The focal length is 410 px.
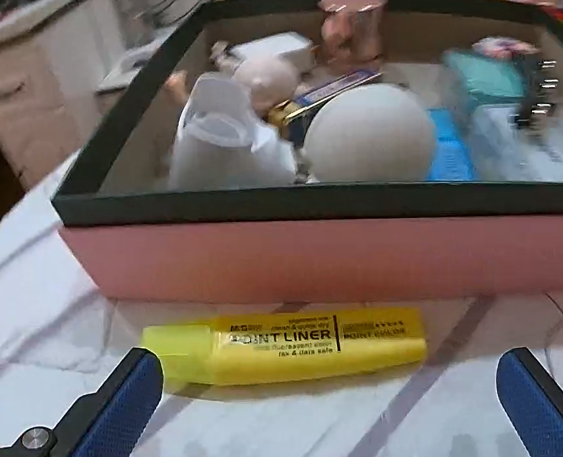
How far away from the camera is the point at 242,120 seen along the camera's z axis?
0.169 m

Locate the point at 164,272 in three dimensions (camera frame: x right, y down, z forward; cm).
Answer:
(-4.2, 1.6, 14.2)

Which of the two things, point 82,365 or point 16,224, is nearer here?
point 82,365

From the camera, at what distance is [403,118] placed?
0.400 feet

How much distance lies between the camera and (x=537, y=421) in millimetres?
73

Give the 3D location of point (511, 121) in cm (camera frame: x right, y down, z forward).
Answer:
(10.6, -5.1, 16.3)

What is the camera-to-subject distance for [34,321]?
0.534 ft

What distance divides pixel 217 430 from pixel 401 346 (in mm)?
69

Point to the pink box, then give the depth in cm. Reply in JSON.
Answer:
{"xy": [389, 255], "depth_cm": 12.5}

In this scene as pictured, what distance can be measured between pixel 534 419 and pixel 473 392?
0.047m

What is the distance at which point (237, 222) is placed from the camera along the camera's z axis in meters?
0.122

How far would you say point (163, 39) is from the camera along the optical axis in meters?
1.103

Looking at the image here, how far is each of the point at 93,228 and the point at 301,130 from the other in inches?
4.57

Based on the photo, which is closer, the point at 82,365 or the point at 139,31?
the point at 82,365

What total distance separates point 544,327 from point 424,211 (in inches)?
2.99

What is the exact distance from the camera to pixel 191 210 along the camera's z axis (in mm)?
122

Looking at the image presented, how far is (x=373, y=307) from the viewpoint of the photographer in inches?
5.64
